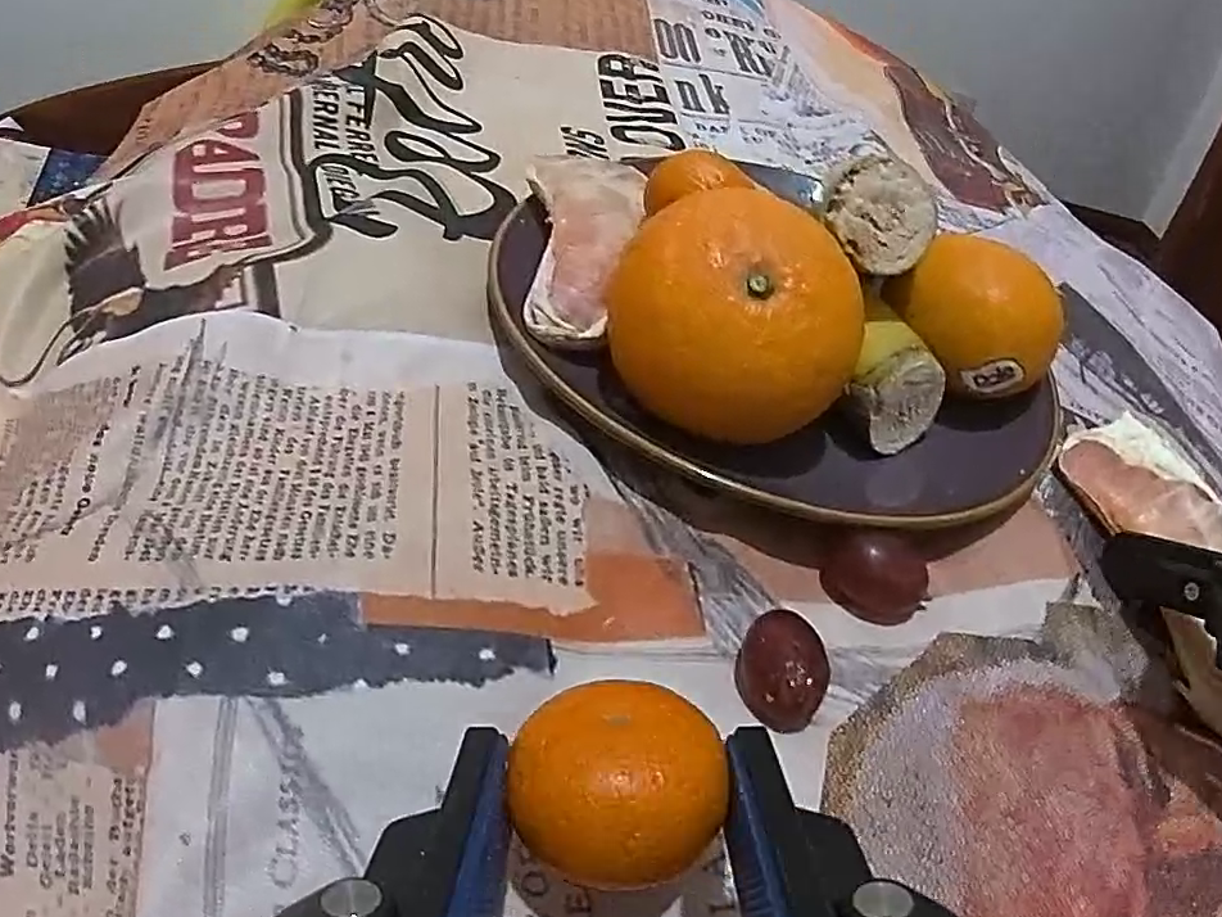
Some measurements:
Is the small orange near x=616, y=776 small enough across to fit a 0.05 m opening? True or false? True.
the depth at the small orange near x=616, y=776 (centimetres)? About 9.9 cm.
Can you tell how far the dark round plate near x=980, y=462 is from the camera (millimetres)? About 222 mm.
